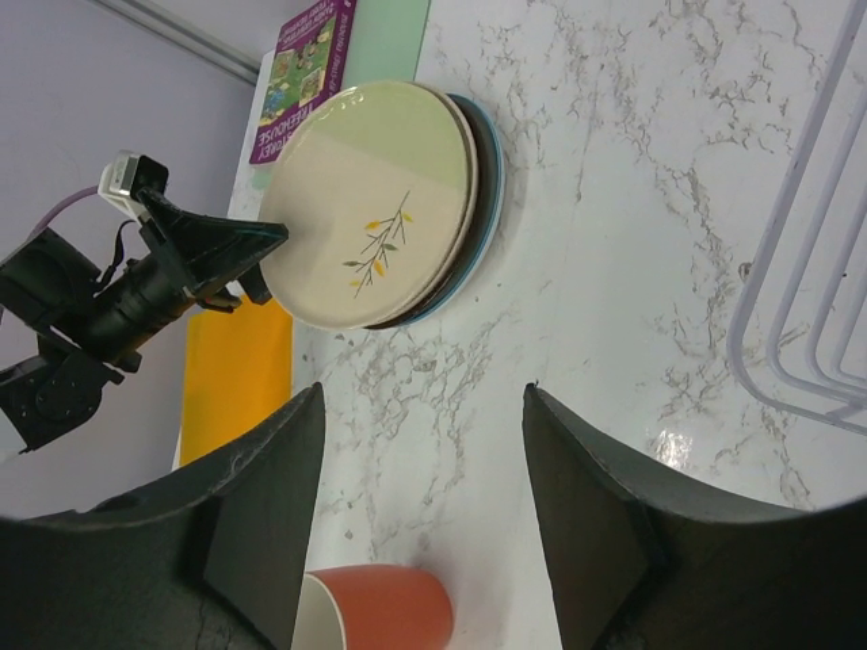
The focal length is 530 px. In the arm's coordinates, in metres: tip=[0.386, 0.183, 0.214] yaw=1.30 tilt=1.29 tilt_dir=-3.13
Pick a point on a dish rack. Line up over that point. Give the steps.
Dish rack: pixel (813, 312)
Going straight down, the gripper lands at: (679, 443)
Offset right in the image ≈ 0.073 m
Offset up in the image ≈ 0.058 m
Image right, in the arm's axes = (cos(yaw), sin(yaw)) = (cos(1.30), sin(1.30)) = (0.267, 0.964)
Image up, in the arm's axes = (-sin(yaw), cos(yaw)) = (-0.964, 0.267)
Move = offset right · image right + offset up · image up = 0.073 · (0.267, 0.964) + 0.058 · (-0.964, 0.267) = (-0.036, 0.086) m
New position = tip + move = (0.386, 0.183) + (-0.036, 0.086) = (0.350, 0.269) m
Distance to move = √((-0.036)² + 0.086²) = 0.093 m
Lined up to begin with (within 0.02 m)? 0.093 ≥ 0.02, so no
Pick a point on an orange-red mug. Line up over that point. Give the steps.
Orange-red mug: pixel (373, 612)
Going straight down, the gripper lands at: (679, 443)
Offset right in the image ≈ -0.166 m
Offset up in the image ≈ -0.093 m
Image right, in the arm's axes = (cos(yaw), sin(yaw)) = (cos(1.30), sin(1.30)) = (0.267, 0.964)
Image up, in the arm's axes = (-sin(yaw), cos(yaw)) = (-0.964, 0.267)
Move = offset right · image right + offset up · image up = -0.166 · (0.267, 0.964) + (-0.093) · (-0.964, 0.267) = (0.045, -0.185) m
New position = tip + move = (0.386, 0.183) + (0.045, -0.185) = (0.431, -0.002) m
Distance to move = √(0.045² + (-0.185)²) = 0.190 m
Lined up to begin with (within 0.02 m)? 0.190 ≥ 0.02, so no
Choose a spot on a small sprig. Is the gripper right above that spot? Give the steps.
Small sprig: pixel (384, 247)
Going straight down, the gripper lands at: (679, 443)
Offset right in the image ≈ -0.189 m
Offset up in the image ≈ 0.164 m
Image right, in the arm's axes = (cos(yaw), sin(yaw)) = (cos(1.30), sin(1.30)) = (0.267, 0.964)
Image up, in the arm's axes = (-sin(yaw), cos(yaw)) = (-0.964, 0.267)
Move = offset right · image right + offset up · image up = -0.189 · (0.267, 0.964) + 0.164 · (-0.964, 0.267) = (-0.209, -0.138) m
New position = tip + move = (0.386, 0.183) + (-0.209, -0.138) = (0.177, 0.045) m
Distance to move = √((-0.209)² + (-0.138)²) = 0.250 m
Lined up (within 0.02 m)? 0.250 ≥ 0.02, so no
